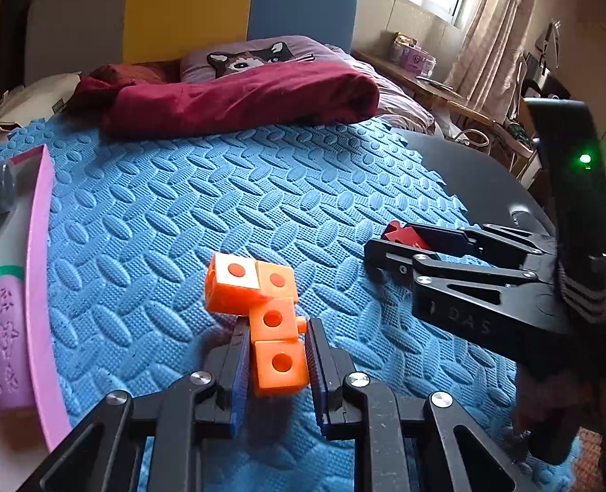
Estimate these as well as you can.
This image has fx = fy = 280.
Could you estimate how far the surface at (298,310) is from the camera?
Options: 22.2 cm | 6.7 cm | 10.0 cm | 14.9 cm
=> 14.9 cm
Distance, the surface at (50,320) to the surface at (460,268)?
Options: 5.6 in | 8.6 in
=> 8.6 in
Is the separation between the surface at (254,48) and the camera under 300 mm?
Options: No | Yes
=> No
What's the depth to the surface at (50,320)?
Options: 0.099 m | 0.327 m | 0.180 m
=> 0.099 m
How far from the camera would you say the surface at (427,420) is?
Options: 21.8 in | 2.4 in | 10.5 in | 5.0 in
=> 2.4 in
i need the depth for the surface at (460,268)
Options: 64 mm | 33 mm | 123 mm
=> 123 mm
